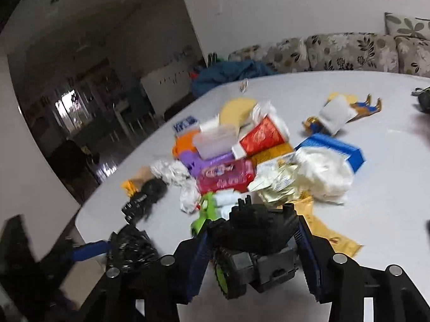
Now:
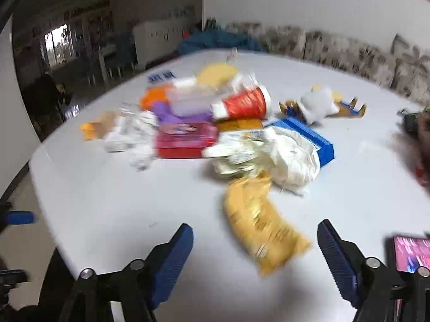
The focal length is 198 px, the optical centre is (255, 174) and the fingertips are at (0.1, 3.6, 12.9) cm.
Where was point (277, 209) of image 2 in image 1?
[324, 223]
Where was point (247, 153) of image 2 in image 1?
[286, 178]
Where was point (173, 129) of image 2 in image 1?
[213, 171]
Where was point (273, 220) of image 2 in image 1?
[323, 233]
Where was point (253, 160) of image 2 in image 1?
[292, 184]
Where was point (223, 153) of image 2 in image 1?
[265, 184]
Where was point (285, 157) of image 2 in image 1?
[320, 174]
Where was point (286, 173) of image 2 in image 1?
[325, 188]
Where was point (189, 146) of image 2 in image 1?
[233, 184]
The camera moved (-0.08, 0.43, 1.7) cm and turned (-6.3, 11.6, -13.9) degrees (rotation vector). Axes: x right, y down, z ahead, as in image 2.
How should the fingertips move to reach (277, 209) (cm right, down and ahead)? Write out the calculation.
Same point in image 1: (324, 223)
Lens distortion: small
Without the rotation = (324, 223) rotated by (6.3, -11.6, 13.9) degrees = (271, 208)
Shift in x = 271 − 277 = -6 px, too small to triangulate
Depth ≈ 15.7 cm
Right of the camera = (x − centre x) × depth ÷ focal length = (277 − 255) × 15.7 ÷ 198 = 1.7 cm
Down from the camera = (y − centre y) × depth ÷ focal length = (209 − 174) × 15.7 ÷ 198 = 2.8 cm
From the fingertips = (right, down, depth) − fingertips = (1.7, 2.8, 15.7) − (0.1, 3.6, 12.9) = (1.6, -0.8, 2.8) cm
Between the fingers? no
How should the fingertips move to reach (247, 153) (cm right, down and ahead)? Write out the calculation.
Same point in image 1: (286, 178)
Lens distortion: small
Without the rotation = (286, 178) rotated by (6.3, -11.6, 13.9) degrees = (247, 159)
Shift in y = 159 − 153 = 6 px, too small to triangulate
Depth ≈ 16.6 cm
Right of the camera = (x − centre x) × depth ÷ focal length = (247 − 255) × 16.6 ÷ 198 = -0.7 cm
Down from the camera = (y − centre y) × depth ÷ focal length = (153 − 174) × 16.6 ÷ 198 = -1.8 cm
From the fingertips = (right, down, depth) − fingertips = (-0.7, -1.8, 16.6) − (0.1, 3.6, 12.9) = (-0.8, -5.4, 3.7) cm
Between the fingers? no
